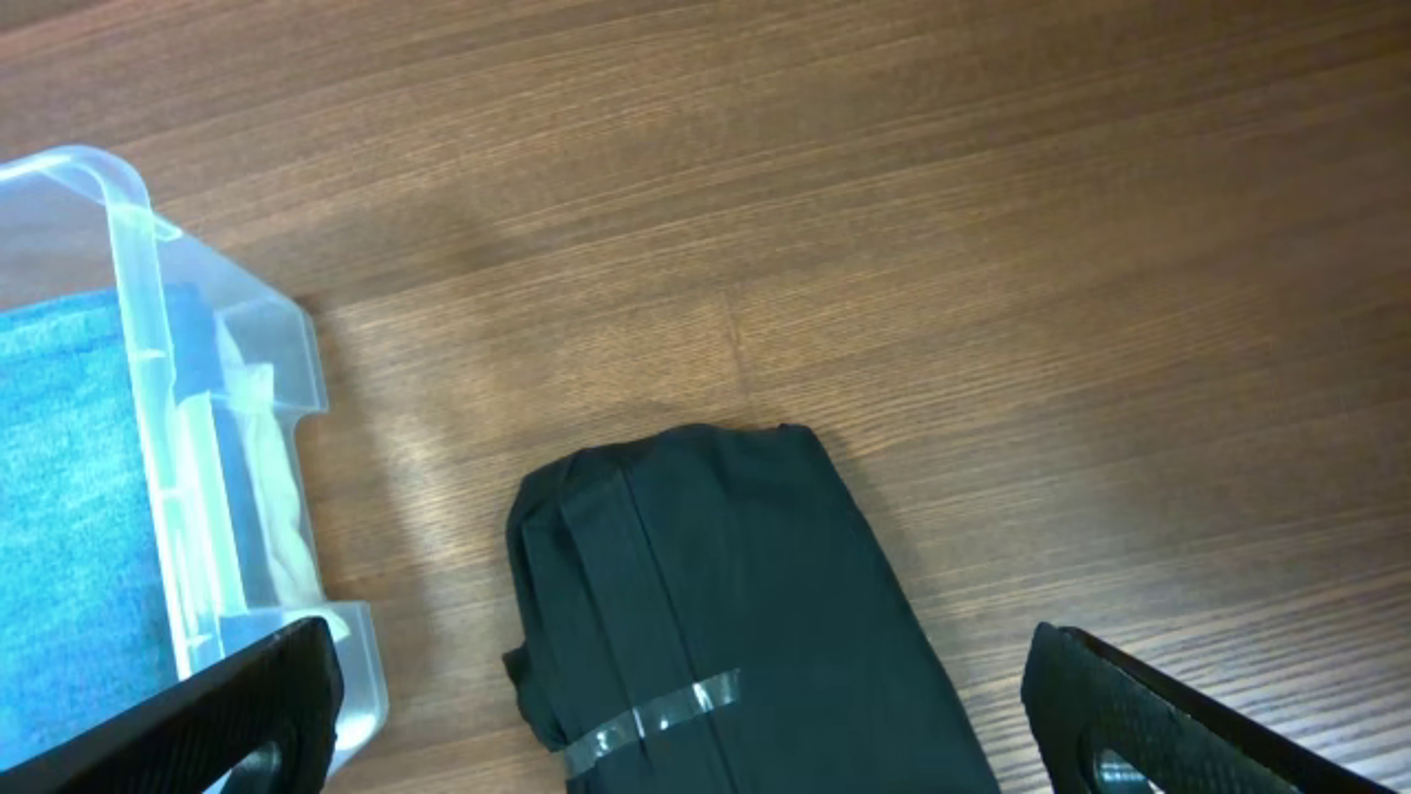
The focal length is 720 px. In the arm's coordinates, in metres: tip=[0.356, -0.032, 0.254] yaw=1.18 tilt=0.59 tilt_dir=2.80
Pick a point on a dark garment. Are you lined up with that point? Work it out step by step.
Dark garment: at (697, 561)
Going straight down, the gripper lands at: (718, 553)
Gap right in the image: about -0.010 m
Gap up in the image: about -0.003 m
Image right, in the arm's axes = (cos(yaw), sin(yaw)) = (cos(1.18), sin(1.18)) = (0.381, 0.925)
Image up, in the arm's axes = (-sin(yaw), cos(yaw)) = (-0.925, 0.381)
Move = gap right * image right + gap up * image up = -0.010 * (0.381, 0.925) + (-0.003) * (-0.925, 0.381) = (-0.001, -0.010) m
Goal = tip + move = (0.356, -0.032) + (-0.001, -0.010) = (0.355, -0.042) m
Length of the move = sqrt((-0.001)^2 + (-0.010)^2) = 0.010 m
Lined up (within 0.02 m)? 0.010 < 0.02, so yes
